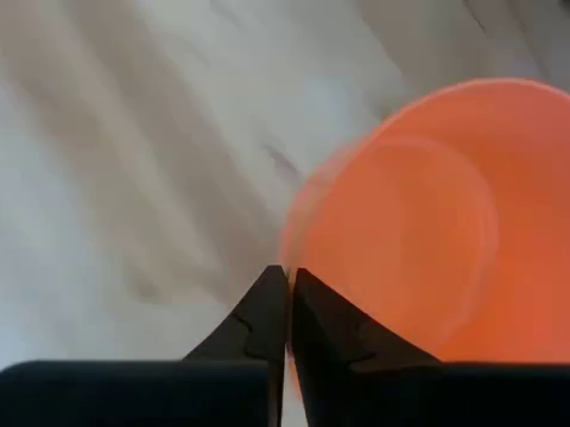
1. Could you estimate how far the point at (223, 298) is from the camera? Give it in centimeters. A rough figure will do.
19 centimeters
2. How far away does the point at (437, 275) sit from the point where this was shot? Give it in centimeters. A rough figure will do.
15 centimeters
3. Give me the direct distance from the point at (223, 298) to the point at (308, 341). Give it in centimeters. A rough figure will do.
12 centimeters
